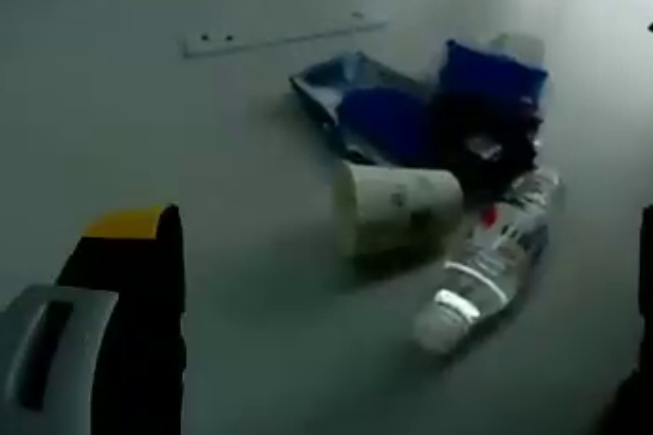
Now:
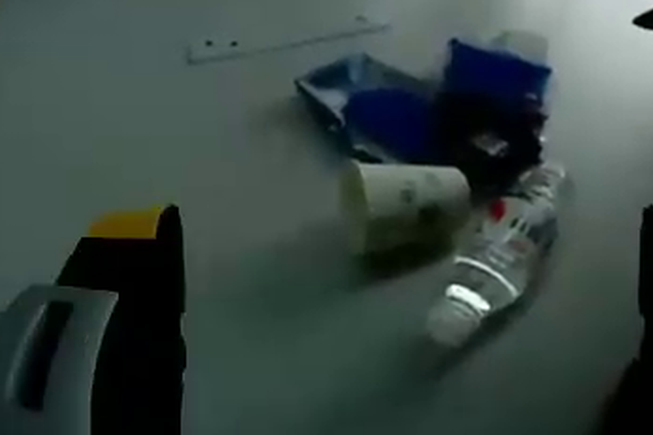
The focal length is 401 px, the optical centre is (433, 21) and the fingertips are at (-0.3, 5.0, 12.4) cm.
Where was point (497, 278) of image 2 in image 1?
[487, 284]
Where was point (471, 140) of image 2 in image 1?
[465, 143]
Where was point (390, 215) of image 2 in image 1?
[380, 219]
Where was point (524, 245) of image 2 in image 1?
[514, 252]
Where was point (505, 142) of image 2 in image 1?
[499, 145]
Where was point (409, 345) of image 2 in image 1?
[400, 348]
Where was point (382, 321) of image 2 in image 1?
[374, 322]
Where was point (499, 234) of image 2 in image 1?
[489, 240]
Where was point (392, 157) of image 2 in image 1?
[385, 159]
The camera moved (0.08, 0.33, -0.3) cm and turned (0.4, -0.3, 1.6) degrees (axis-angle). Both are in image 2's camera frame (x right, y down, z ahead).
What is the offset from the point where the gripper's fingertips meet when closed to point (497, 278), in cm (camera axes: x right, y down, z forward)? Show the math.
Match in image 1: (487, 284)
Lens distortion: too large to triangulate
Estimated depth: about 22.5 cm
Right of the camera: about 4.2 cm
Down from the camera: about 17.2 cm
From the fingertips = (right, down, depth) - fingertips = (4.2, 17.2, 22.5) - (-0.3, 5.0, 12.4) = (4.5, 12.2, 10.1) cm
Between the fingers? no
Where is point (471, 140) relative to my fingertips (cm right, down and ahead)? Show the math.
Match in image 1: (465, 143)
Lens distortion: small
Corrected for the turn = (465, 143) rotated by (-0.4, 0.3, -1.6) degrees = (471, 145)
Shift in y = 145 - 140 = 5 px, too small to triangulate
Estimated depth: about 37.2 cm
Right of the camera: about 3.6 cm
Down from the camera: about 11.4 cm
From the fingertips = (right, down, depth) - fingertips = (3.6, 11.4, 37.2) - (-0.3, 5.0, 12.4) = (3.9, 6.4, 24.8) cm
Between the fingers? no
